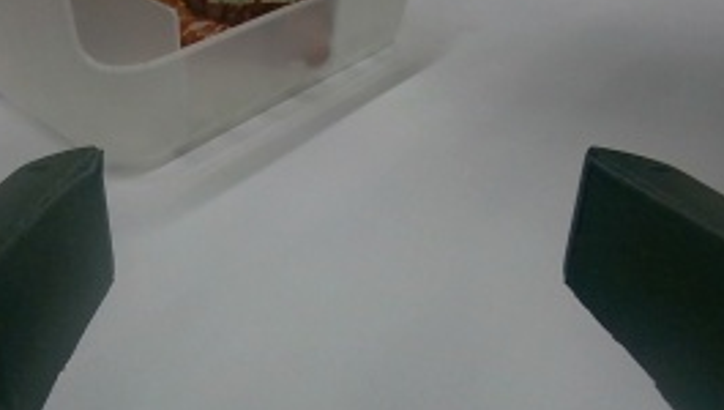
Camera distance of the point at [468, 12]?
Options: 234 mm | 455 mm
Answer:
455 mm
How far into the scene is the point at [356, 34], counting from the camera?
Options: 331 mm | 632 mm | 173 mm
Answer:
331 mm
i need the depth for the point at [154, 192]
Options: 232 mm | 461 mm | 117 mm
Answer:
232 mm
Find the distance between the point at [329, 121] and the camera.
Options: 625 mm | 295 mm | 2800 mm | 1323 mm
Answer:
295 mm
